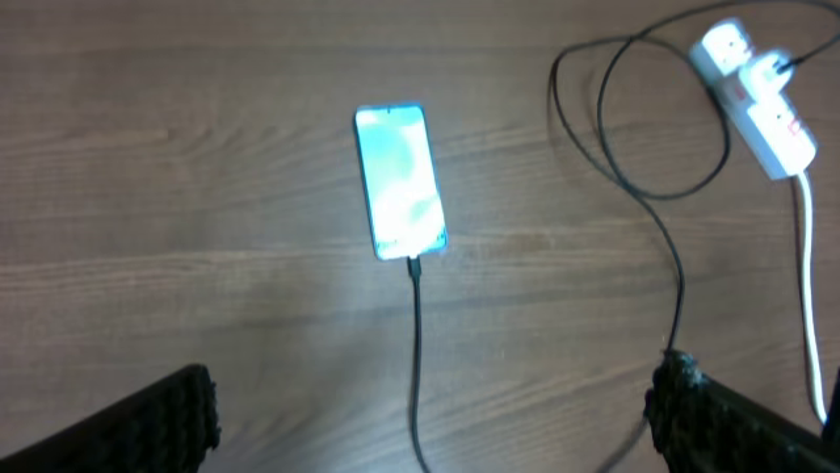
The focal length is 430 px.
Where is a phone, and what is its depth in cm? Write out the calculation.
Pixel: (395, 153)
Endpoints: (388, 105), (413, 257)
Apparent span = sqrt((413 - 388)^2 + (257 - 105)^2) = 154 px
Physical span: about 16.3 cm
Depth = focal length * physical span / apparent span = 430 * 16.3 / 154 = 45.5 cm
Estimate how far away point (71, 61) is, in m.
0.407
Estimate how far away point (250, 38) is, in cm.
44.3
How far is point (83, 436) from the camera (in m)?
0.061
